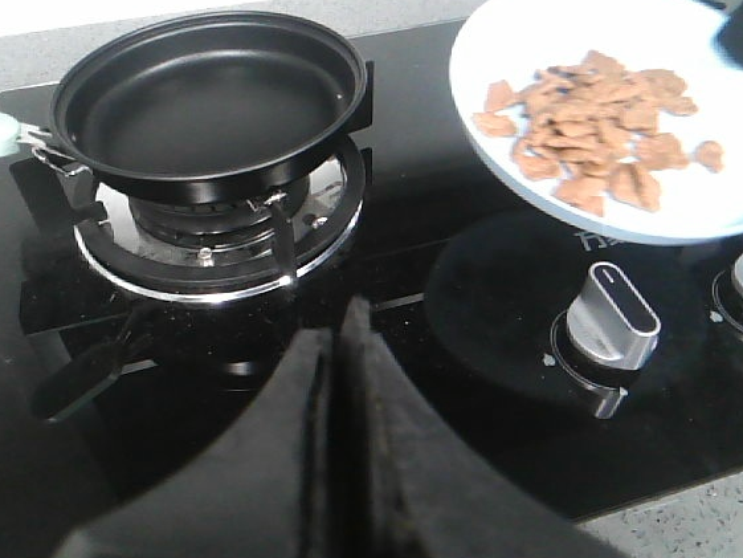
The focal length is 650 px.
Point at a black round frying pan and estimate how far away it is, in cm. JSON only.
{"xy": [221, 106], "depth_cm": 37.4}
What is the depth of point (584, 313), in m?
0.313
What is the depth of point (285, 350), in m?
0.322
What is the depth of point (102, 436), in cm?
29.6
